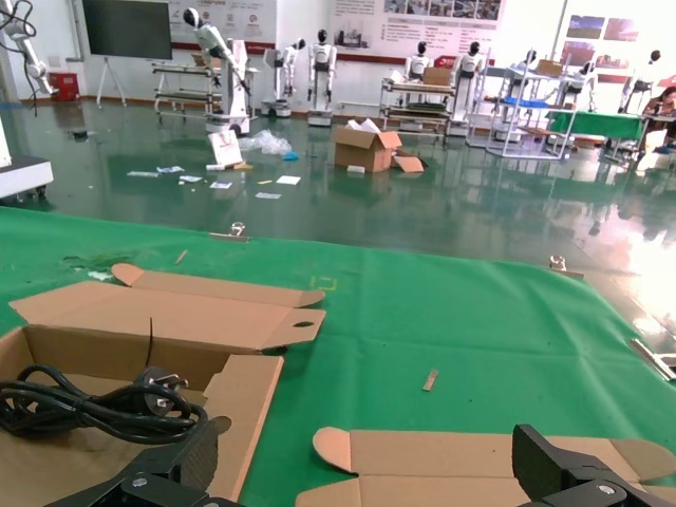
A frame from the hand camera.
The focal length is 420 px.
Of the surface at (437, 229) and the surface at (621, 333), nearest the camera position is the surface at (621, 333).
The surface at (406, 296) lies at a distance from the surface at (634, 88) of about five hundred eighty-six centimetres.
The estimated distance from the surface at (141, 35) to the surface at (437, 229) is four hundred ninety centimetres.
Comparing the surface at (481, 293) with the surface at (634, 88), the object at greater depth is the surface at (634, 88).
Looking through the camera, the surface at (141, 35) is about five hundred thirty-eight centimetres away.
Looking at the surface at (406, 296) and the surface at (425, 185), the camera sits closer to the surface at (406, 296).
The real-world distance between the surface at (621, 333) and the surface at (425, 185) is approximately three hundred forty-seven centimetres.
